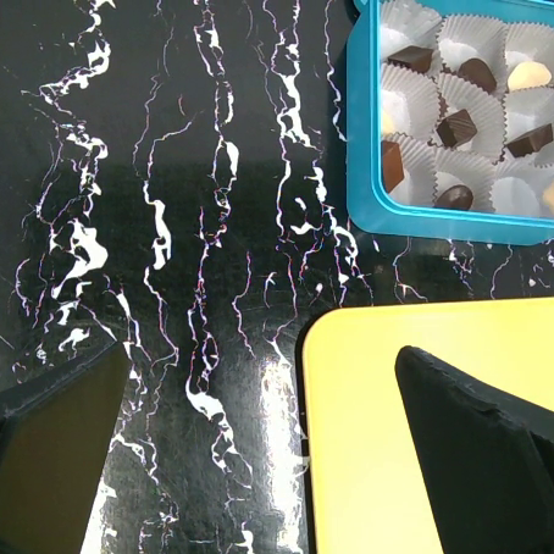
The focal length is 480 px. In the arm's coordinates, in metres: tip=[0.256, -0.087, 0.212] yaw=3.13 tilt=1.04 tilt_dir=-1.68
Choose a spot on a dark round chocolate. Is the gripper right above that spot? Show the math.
Dark round chocolate: pixel (459, 198)
Spot straight below the gripper: (213, 367)
Error right in the picture ≈ 0.191 m
Error up in the picture ≈ 0.138 m
Picture right, in the arm's axes = (cos(yaw), sin(yaw)) = (cos(3.13), sin(3.13)) = (-1.000, 0.012)
Picture up, in the arm's axes = (-sin(yaw), cos(yaw)) = (-0.012, -1.000)
Move = error right * picture right + error up * picture up = 0.191 * (-1.000, 0.012) + 0.138 * (-0.012, -1.000) = (-0.193, -0.136) m
Goal = tip + move = (0.256, -0.087) + (-0.193, -0.136) = (0.063, -0.223) m
Distance to move = sqrt((-0.193)^2 + (-0.136)^2) = 0.236 m
Lined up (within 0.02 m)? 0.236 >= 0.02, so no
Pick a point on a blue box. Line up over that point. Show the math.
Blue box: pixel (376, 212)
Spot straight below the gripper: (213, 367)
Error right in the picture ≈ 0.112 m
Error up in the picture ≈ 0.112 m
Picture right, in the arm's axes = (cos(yaw), sin(yaw)) = (cos(3.13), sin(3.13)) = (-1.000, 0.012)
Picture up, in the arm's axes = (-sin(yaw), cos(yaw)) = (-0.012, -1.000)
Move = error right * picture right + error up * picture up = 0.112 * (-1.000, 0.012) + 0.112 * (-0.012, -1.000) = (-0.113, -0.111) m
Goal = tip + move = (0.256, -0.087) + (-0.113, -0.111) = (0.143, -0.198) m
Distance to move = sqrt((-0.113)^2 + (-0.111)^2) = 0.158 m
Already lined up (within 0.02 m)? 0.158 >= 0.02, so no
